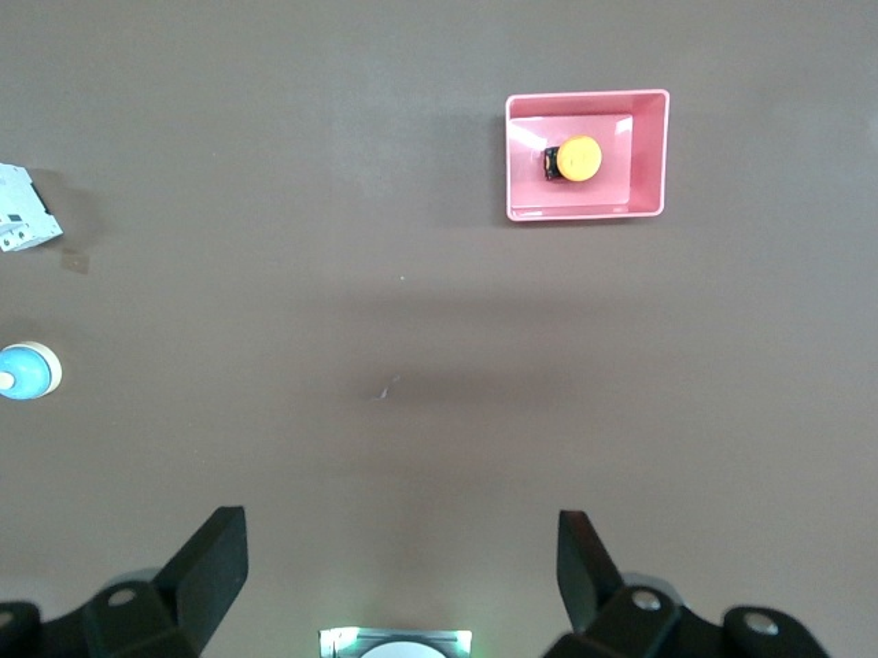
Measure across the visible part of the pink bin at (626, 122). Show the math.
Actual span ≈ 15.0 cm
Edges: (506, 157), (665, 153)
Span in the image = √((665 − 506)² + (157 − 153)²) = 159 px
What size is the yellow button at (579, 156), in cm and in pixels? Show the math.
Actual span ≈ 3.8 cm
Edges: (579, 136), (579, 181)
Span in the image = 181 − 136 = 45 px
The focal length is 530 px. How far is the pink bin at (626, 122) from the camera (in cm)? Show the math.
Distance = focal length × actual span ÷ span in the image = 530 × 15.0 ÷ 159 = 50.0 cm
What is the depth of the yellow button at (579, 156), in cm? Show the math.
Distance = focal length × actual span ÷ span in the image = 530 × 3.8 ÷ 45 = 44.8 cm
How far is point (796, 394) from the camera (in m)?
0.602
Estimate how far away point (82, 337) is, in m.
0.588
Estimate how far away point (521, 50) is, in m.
0.517
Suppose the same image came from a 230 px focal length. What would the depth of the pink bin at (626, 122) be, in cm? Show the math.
Distance = focal length × actual span ÷ span in the image = 230 × 15.0 ÷ 159 = 21.7 cm
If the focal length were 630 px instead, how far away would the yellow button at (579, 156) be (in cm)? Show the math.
Distance = focal length × actual span ÷ span in the image = 630 × 3.8 ÷ 45 = 53.2 cm
